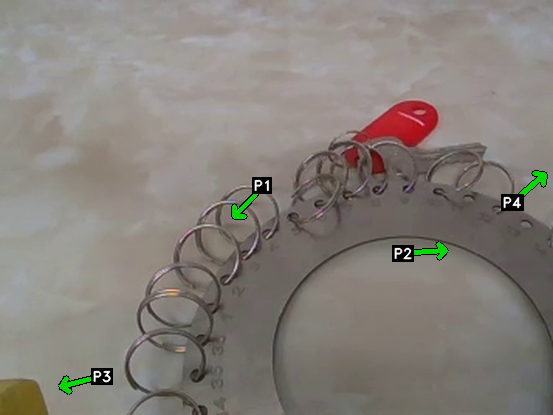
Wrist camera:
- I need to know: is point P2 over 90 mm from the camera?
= Yes.
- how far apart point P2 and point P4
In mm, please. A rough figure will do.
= 58
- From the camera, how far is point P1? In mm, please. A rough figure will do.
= 231
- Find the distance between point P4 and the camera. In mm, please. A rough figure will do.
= 233
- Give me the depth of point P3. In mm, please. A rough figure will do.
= 192
